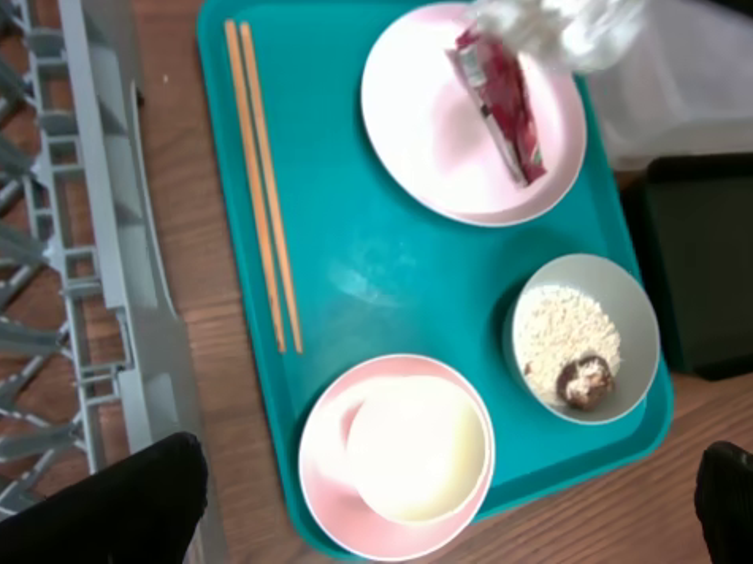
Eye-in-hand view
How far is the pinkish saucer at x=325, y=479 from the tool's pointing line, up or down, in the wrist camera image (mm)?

down by 172 millimeters

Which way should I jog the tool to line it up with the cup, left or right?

left

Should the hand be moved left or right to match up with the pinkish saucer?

left

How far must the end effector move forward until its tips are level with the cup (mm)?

182 millimeters

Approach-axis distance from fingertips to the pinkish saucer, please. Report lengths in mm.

154 millimeters

